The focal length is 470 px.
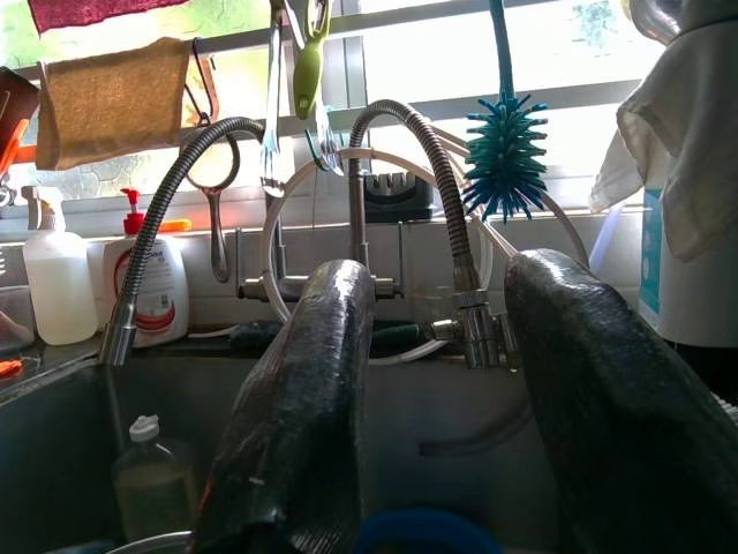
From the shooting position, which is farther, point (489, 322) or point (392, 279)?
point (392, 279)

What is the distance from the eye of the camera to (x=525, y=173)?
31.4 centimetres

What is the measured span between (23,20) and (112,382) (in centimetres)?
50.8

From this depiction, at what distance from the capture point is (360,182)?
1.597 feet

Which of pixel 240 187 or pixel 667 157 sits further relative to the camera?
pixel 240 187

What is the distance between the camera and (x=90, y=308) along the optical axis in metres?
0.614

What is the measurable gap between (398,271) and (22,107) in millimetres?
552

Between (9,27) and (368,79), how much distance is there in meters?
0.502

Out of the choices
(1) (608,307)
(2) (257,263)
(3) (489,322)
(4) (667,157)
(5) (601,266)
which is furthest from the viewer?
(2) (257,263)

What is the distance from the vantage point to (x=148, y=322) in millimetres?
548

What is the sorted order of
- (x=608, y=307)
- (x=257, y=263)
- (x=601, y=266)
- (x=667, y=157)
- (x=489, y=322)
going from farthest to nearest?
(x=257, y=263)
(x=601, y=266)
(x=667, y=157)
(x=489, y=322)
(x=608, y=307)

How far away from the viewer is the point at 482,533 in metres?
0.455

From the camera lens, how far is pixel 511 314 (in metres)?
0.097

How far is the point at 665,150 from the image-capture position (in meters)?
0.359

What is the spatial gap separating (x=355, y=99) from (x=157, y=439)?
1.571 ft

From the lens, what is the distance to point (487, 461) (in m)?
0.477

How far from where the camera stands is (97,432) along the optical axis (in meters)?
0.536

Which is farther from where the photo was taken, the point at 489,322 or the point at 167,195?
the point at 167,195

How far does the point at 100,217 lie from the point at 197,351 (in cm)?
31.3

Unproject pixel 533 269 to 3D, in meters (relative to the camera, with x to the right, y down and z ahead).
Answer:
(0.032, 0.000, 0.089)

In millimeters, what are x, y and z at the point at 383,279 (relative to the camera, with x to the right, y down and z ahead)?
(17, 10, 495)

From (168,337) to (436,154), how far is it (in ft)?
1.328

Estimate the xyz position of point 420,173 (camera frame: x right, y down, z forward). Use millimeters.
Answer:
(52, -95, 452)
